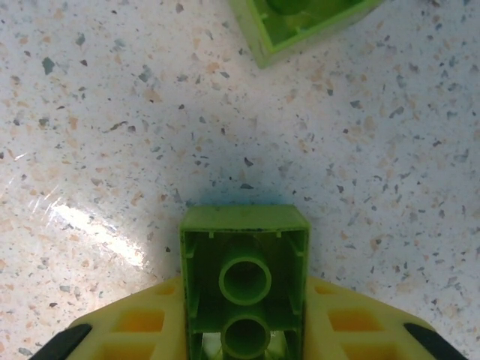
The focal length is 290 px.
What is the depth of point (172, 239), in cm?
9.4
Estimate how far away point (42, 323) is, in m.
0.096
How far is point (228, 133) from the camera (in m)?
0.089
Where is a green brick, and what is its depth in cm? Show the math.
Pixel: (245, 251)
Edges: (184, 282), (304, 282)
Size in pixels = 304 - 184 = 120 px
True size ≈ 3.0 cm
Distance = focal length * true size / size in pixels = 290 * 3.0 / 120 = 7.2 cm
